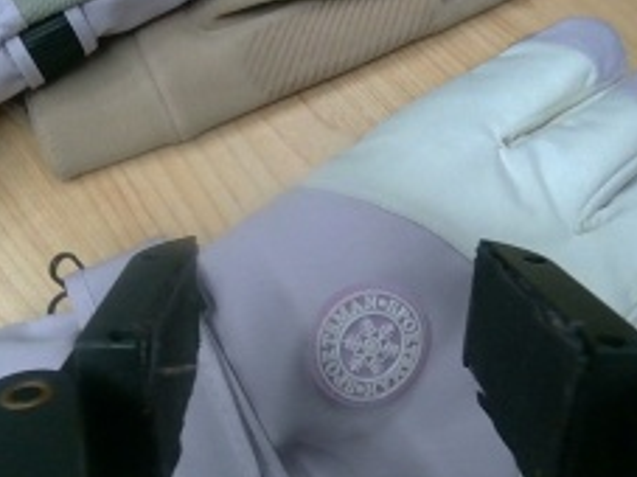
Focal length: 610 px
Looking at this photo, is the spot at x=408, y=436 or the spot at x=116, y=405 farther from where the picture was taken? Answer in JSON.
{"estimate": "spot at x=408, y=436"}
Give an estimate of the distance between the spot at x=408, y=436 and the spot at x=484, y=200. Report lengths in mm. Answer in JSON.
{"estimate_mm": 62}
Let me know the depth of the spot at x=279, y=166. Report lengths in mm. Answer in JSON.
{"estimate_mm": 207}
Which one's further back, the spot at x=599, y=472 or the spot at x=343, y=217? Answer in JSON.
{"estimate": "spot at x=343, y=217"}
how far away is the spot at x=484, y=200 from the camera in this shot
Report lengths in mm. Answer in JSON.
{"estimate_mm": 159}
